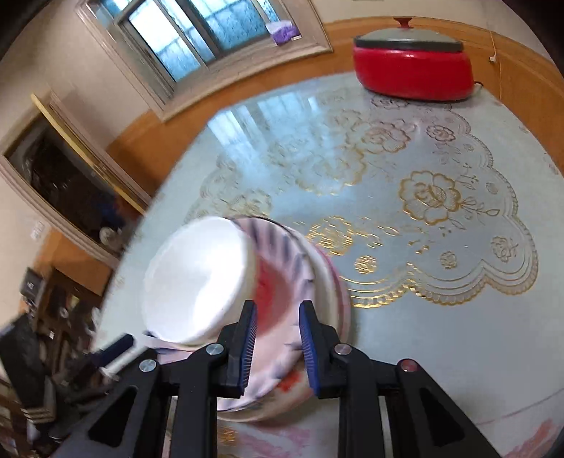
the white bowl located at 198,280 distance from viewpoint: 15.5 centimeters.
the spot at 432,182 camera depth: 25.0 centimeters.
